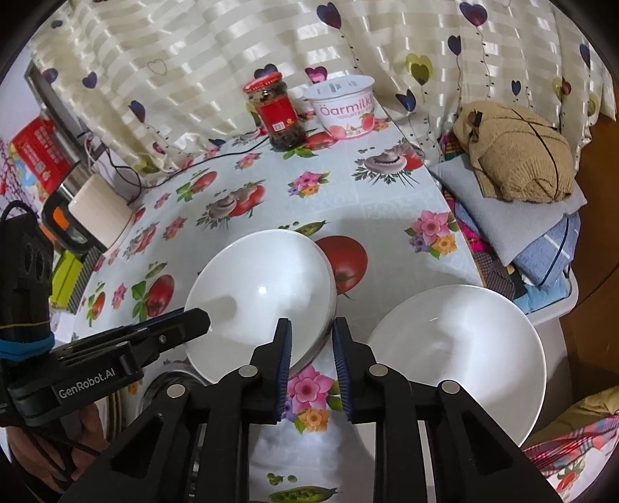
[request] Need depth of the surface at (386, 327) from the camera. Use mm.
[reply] 120 mm
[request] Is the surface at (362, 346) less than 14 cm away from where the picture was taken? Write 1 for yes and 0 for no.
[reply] 1
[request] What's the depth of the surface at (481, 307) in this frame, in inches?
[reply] 4.2 in
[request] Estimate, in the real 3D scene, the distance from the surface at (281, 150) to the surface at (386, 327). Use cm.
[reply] 36.1 cm
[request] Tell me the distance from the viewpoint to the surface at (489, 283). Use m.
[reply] 0.392 m
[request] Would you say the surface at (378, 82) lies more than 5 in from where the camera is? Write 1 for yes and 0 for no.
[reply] 1
